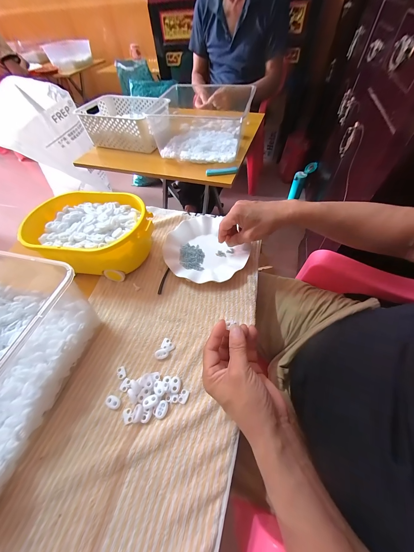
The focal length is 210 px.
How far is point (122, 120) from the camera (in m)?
0.717
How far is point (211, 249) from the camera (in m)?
0.431
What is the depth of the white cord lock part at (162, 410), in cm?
28.9
